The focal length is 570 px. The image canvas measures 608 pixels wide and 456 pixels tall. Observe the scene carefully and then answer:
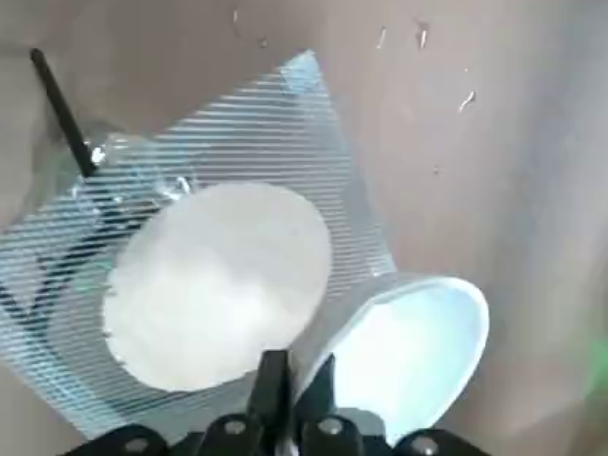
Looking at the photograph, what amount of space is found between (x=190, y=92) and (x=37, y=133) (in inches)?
2.97

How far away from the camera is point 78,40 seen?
0.840 feet

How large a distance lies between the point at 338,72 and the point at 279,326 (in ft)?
0.59

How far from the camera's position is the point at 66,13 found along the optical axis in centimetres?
24.9

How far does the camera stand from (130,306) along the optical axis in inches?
7.12

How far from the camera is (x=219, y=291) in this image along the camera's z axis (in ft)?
0.63

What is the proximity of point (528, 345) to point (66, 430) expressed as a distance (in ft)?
1.54

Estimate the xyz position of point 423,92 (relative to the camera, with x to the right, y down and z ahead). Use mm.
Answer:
(80, -91, 376)

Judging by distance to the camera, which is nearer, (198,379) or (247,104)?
(247,104)

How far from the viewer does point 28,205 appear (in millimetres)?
278

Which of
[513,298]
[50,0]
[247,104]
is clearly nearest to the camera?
[247,104]

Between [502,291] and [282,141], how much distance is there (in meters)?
0.42

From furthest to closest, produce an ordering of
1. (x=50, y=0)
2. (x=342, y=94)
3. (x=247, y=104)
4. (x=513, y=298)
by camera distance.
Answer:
(x=513, y=298)
(x=342, y=94)
(x=50, y=0)
(x=247, y=104)

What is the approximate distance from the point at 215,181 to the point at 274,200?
0.072ft

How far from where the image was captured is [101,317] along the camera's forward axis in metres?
0.18

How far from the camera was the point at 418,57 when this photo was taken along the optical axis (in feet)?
1.18

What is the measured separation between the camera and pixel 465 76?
0.39 m

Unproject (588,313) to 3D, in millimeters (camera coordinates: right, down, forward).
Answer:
(338, 102, 664)

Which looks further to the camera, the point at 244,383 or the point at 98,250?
the point at 244,383

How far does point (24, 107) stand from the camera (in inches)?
10.15

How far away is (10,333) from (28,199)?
0.13 metres

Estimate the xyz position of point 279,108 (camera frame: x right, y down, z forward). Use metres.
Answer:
(-0.007, -0.037, 0.174)

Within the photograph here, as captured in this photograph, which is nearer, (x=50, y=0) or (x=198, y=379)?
(x=198, y=379)
